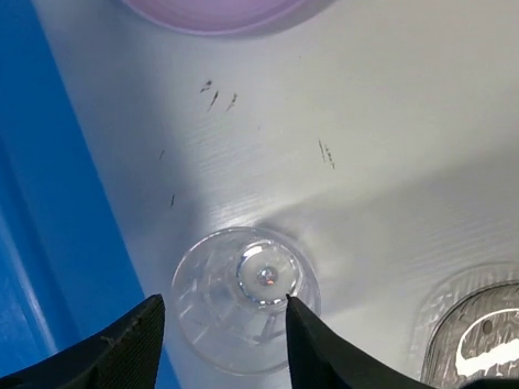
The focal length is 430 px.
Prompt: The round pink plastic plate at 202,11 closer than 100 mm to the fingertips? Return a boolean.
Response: False

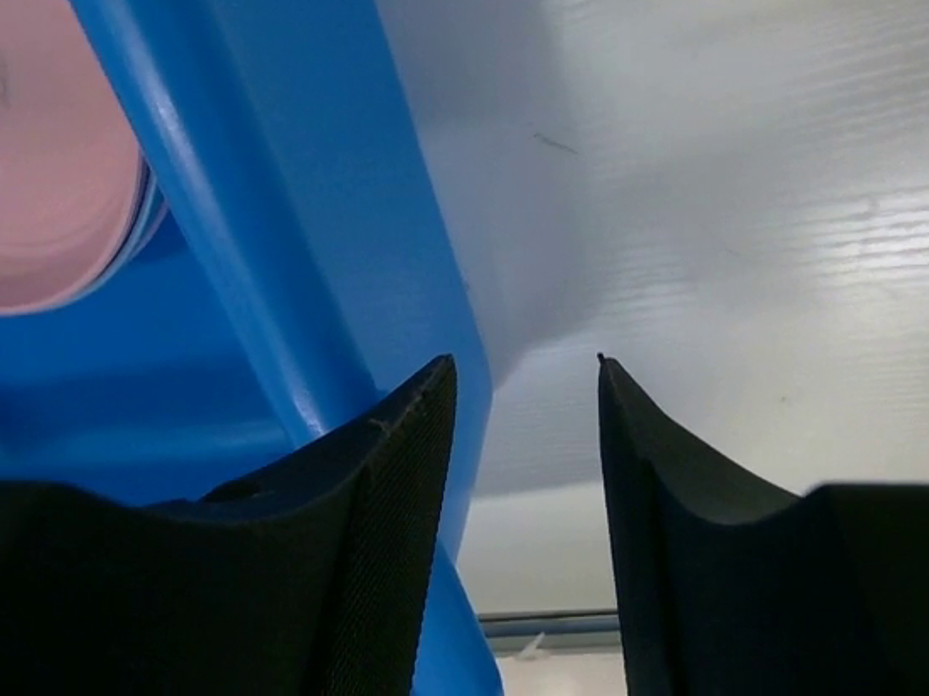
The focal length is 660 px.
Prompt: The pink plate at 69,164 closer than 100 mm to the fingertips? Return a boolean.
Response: False

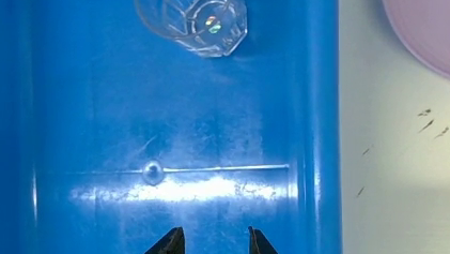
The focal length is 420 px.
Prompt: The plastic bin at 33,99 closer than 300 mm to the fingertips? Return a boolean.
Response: False

